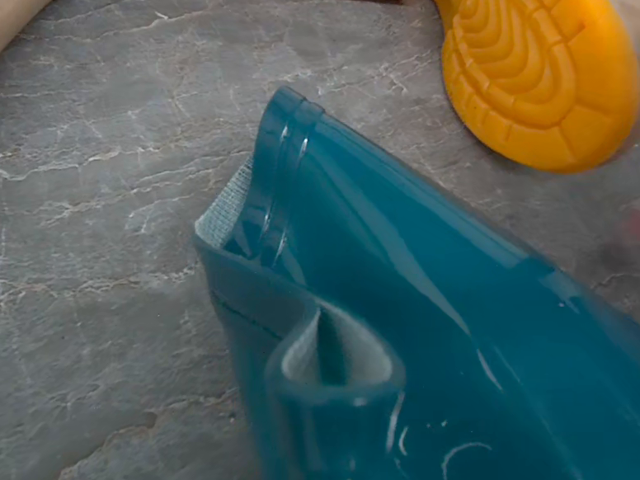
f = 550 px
What's the distance to the surface at column 46, row 397 from the camera position, in meters? A rough figure will do.
Answer: roughly 0.19 m
What's the distance to the surface at column 348, row 21 from the camera position, in meters? A rough figure will do.
Answer: roughly 0.32 m
What's the distance to the surface at column 195, row 262 from the camera position, in meters? A rough figure will do.
Answer: roughly 0.22 m
What's the distance to the surface at column 120, row 4 from the camera position, in meters? A rough figure will do.
Answer: roughly 0.29 m
What's the distance to the surface at column 392, row 59 from the camera position, in meters? A rough figure will do.
Answer: roughly 0.31 m
What's the distance to the surface at column 390, row 49 from the camera position, in meters? A rough figure will do.
Answer: roughly 0.31 m
depth from camera for the surface at column 10, row 171
(Unit: meters) A rough figure will do.
Answer: roughly 0.23 m
Estimate the true distance between the surface at column 46, row 397 and the surface at column 390, row 49. (Unit: meters) A rough figure will do.
Answer: roughly 0.24 m
